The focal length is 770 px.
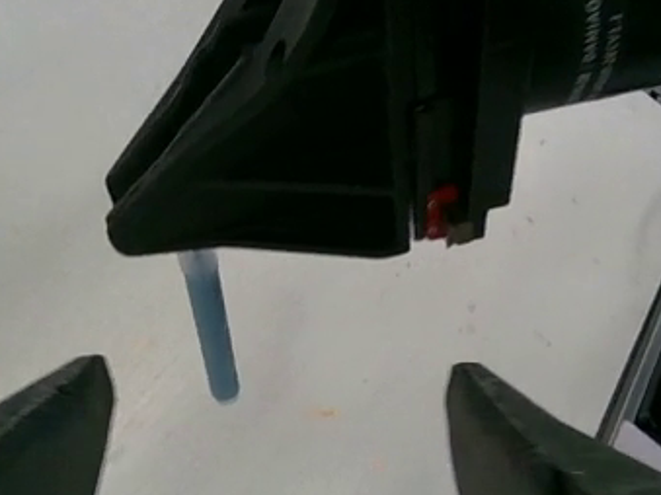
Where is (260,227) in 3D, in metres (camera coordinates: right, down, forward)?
(-0.018, -0.005, 0.199)

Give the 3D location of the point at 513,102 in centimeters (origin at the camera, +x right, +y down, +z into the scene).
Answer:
(3.7, -3.0, 16.0)

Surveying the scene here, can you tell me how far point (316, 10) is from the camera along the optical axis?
145 millimetres

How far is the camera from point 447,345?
46.1 centimetres

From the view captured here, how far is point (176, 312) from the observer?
40.5 centimetres

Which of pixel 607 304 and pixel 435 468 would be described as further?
pixel 607 304

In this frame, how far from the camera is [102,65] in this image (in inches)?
18.78

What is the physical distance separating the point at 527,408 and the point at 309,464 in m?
0.29

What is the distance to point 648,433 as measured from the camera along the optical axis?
1.565 feet

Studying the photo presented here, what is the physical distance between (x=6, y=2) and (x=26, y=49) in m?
0.04

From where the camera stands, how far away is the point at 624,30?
0.16 m

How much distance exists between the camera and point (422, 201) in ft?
0.60

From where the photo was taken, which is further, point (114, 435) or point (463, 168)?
point (114, 435)

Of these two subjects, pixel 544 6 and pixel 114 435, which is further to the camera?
pixel 114 435

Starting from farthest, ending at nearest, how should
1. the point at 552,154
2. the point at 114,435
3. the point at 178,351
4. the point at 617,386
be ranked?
1. the point at 552,154
2. the point at 617,386
3. the point at 178,351
4. the point at 114,435

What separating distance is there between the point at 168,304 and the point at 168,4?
0.23 meters

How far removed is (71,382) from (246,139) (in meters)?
0.07

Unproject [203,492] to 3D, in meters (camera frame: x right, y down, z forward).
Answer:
(-0.061, 0.118, 0.360)

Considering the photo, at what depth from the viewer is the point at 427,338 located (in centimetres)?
45.9

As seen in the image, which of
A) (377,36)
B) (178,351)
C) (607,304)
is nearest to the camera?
(377,36)

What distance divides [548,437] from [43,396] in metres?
0.08

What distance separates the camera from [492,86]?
0.508ft

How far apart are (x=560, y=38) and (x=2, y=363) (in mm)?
299
